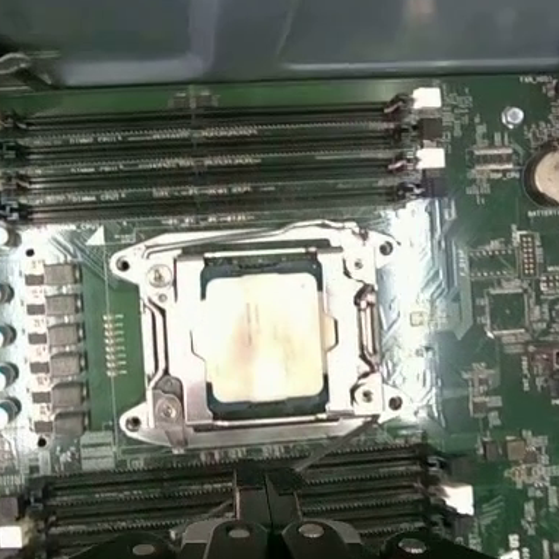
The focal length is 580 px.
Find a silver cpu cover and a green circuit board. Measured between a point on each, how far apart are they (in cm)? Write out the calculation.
Silver cpu cover: at (263, 326), depth ≈ 19.9 cm
Green circuit board: at (496, 282), depth ≈ 21.4 cm
Gap across the image ≈ 8.9 cm
Depth gap = 21.4 - 19.9 = 1.5 cm
Distance = √(gap across the image² + depth gap²) = √(8.9² + 1.5²) = 9.0 cm
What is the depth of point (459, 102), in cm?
21.4
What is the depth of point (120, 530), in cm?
19.8
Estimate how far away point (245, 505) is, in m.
0.132
